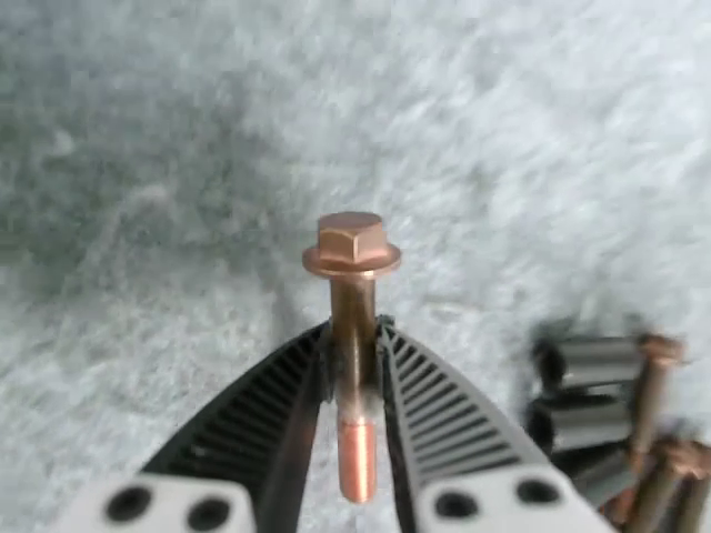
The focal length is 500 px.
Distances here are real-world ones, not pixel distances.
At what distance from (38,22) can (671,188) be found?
23.5 centimetres

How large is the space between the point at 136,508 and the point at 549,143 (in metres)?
0.178

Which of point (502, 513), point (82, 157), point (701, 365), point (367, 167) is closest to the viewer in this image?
point (502, 513)

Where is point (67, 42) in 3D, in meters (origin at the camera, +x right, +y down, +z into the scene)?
(-0.076, -0.060, 0.133)

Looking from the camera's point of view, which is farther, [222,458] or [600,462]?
[600,462]

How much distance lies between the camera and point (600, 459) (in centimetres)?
18.2

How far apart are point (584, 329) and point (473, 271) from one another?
2.18 inches

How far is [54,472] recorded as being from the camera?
129 millimetres

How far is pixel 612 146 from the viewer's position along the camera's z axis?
0.202 m

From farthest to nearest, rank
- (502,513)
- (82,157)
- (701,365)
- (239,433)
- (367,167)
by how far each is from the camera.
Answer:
(701,365), (367,167), (82,157), (239,433), (502,513)

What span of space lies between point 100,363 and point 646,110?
0.223m

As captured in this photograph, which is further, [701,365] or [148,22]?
[701,365]

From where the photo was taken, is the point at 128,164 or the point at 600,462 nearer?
the point at 128,164

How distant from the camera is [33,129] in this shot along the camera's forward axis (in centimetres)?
13.0

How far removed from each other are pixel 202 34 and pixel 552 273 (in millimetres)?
145

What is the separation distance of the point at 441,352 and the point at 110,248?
0.108m

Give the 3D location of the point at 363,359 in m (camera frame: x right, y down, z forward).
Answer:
(0.002, 0.022, 0.120)

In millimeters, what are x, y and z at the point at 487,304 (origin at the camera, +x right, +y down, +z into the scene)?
(47, 13, 179)

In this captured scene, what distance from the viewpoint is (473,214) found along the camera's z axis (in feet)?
0.584

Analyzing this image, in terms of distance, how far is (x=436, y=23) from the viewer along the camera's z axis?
173 millimetres

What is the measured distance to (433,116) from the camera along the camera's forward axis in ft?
0.567

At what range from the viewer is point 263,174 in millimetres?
151

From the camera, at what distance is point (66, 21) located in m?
0.133
